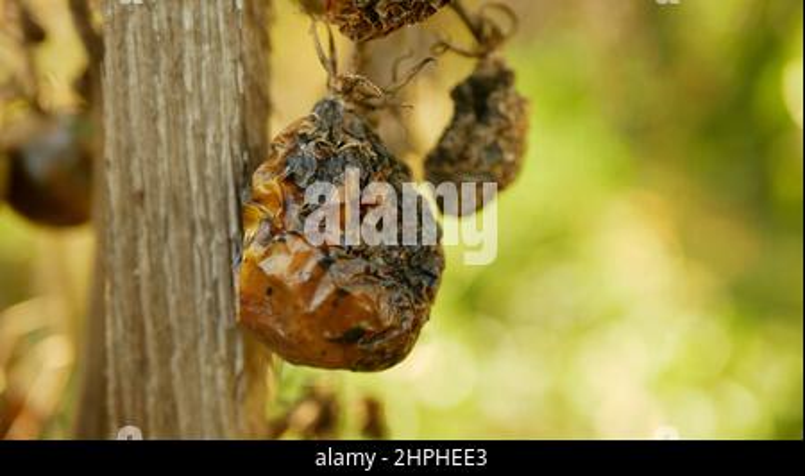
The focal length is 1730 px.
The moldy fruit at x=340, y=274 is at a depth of 33.3 cm.
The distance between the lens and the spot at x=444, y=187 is 39.8 cm.
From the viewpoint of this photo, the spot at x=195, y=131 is 36.5 cm away.
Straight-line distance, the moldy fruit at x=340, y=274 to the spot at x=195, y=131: 5.4 cm.
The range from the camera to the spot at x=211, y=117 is 36.3 cm.
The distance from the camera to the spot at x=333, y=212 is 33.4 cm.
